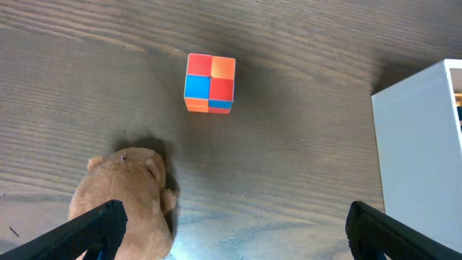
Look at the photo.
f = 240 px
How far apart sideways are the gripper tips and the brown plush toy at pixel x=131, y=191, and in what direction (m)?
Probably 0.081 meters to the left.
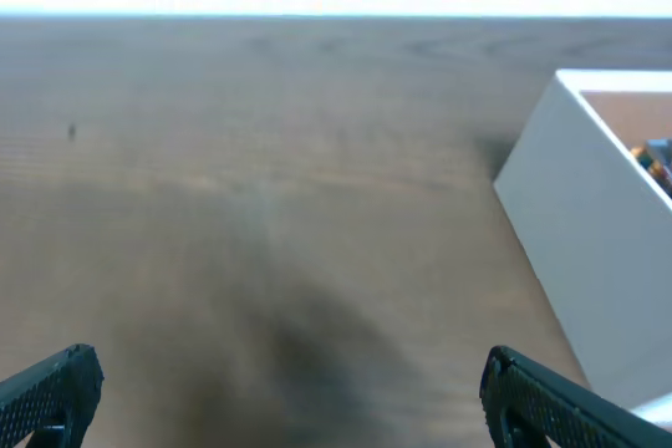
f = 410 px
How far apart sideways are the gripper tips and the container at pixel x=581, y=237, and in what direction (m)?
Probably 0.173 meters to the right.
